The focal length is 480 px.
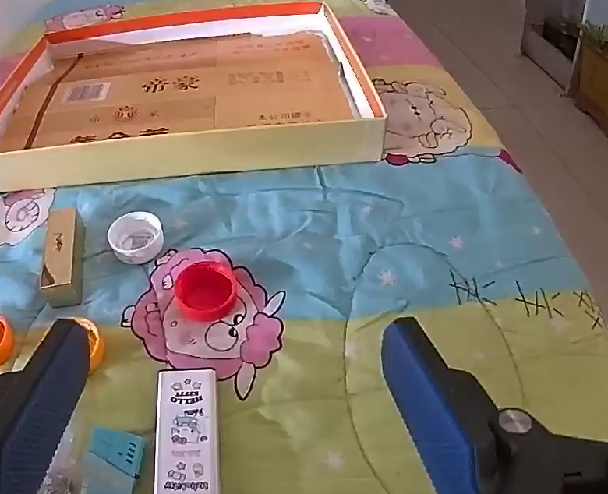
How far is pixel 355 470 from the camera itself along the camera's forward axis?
0.590 ft

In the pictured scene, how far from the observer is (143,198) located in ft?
0.926

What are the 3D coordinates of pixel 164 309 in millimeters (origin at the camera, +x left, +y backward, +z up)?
(69, -232, -32)

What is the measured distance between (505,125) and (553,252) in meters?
1.176

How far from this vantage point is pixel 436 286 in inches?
9.60

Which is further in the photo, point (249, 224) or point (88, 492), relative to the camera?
point (249, 224)

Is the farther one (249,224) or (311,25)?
(311,25)

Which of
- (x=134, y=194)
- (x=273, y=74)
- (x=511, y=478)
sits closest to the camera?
(x=511, y=478)

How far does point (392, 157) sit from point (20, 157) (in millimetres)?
249

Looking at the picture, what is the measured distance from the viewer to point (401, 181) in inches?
11.79

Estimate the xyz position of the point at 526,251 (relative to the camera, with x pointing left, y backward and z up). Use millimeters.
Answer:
(-130, -259, -5)

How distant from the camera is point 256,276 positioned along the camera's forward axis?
9.67 inches

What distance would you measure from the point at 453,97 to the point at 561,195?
2.920 feet

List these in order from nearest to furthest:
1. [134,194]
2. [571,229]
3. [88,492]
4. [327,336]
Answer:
[88,492] < [327,336] < [134,194] < [571,229]

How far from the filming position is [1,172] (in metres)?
0.276

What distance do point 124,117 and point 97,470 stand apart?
0.269 metres

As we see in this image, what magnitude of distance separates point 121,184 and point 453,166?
0.220 meters

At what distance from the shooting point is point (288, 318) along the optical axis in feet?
0.755

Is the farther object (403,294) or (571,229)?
(571,229)

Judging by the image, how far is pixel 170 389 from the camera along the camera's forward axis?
0.630 ft

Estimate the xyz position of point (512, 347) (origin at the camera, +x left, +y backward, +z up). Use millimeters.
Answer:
(-103, -217, -50)

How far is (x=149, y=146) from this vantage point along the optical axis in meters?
0.280

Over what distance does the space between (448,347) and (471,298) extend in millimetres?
33
